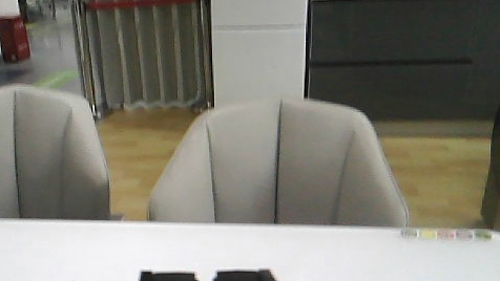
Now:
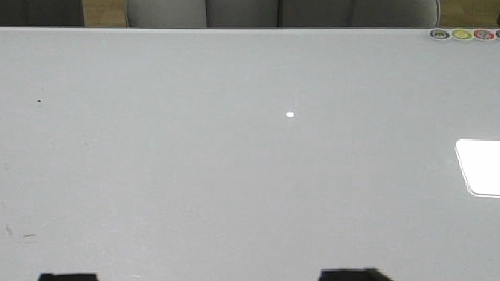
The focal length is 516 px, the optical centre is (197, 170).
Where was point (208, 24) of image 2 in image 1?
[216, 219]
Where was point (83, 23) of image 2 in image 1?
[109, 216]
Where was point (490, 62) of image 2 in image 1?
[452, 259]
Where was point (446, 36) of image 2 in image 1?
[415, 235]
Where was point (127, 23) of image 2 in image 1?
[148, 218]
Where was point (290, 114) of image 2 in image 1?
out of view
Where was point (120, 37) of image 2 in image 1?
[142, 229]
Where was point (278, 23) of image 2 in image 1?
[275, 220]
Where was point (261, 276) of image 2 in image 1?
out of view
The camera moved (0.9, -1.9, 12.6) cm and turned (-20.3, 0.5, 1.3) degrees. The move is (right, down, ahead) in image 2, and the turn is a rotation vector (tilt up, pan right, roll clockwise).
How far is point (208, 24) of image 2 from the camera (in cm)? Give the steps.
Same point in image 1: (216, 219)
Lens distortion: small
Corrected for the turn = (216, 219) rotated by (20.3, -0.5, -1.3) degrees = (211, 33)
Disparity in y = 33 - 24 = 9 px, too small to triangulate
Estimated depth: about 89.2 cm
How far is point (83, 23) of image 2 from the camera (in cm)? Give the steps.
Same point in image 1: (109, 216)
Lens distortion: small
Corrected for the turn = (109, 216) rotated by (20.3, -0.5, -1.3) degrees = (100, 32)
Disparity in x = 100 - 83 = 17 px
Pixels from centre = 100 - 197 = -97 px
Depth = (focal length * move right - pixels from centre * move ahead) / disparity = (516 * 0.9 - (-97) * 12.6) / 17 = (464.4 - (-1222.2)) / 17 = 1686.6 / 17 = 99.2 cm
